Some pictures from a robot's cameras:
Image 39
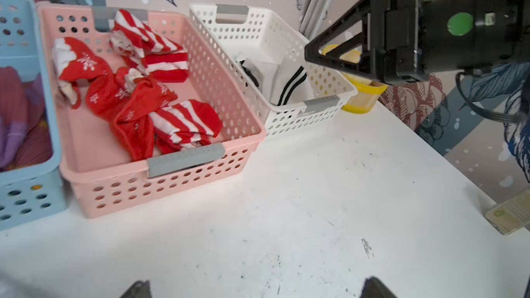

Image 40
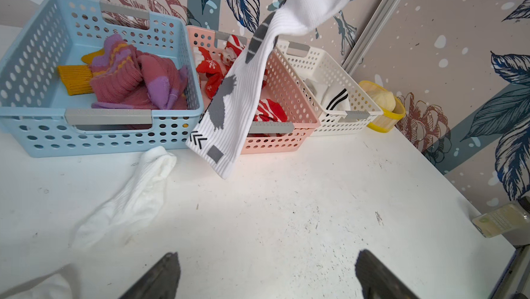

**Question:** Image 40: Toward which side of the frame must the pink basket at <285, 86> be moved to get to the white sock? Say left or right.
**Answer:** Left.

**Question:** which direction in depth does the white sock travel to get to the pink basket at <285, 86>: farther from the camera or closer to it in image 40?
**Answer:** Farther.

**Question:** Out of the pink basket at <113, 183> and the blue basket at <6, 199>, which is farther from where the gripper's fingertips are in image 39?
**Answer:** The blue basket.

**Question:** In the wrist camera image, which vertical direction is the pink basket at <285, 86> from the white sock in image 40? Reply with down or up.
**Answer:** Up.

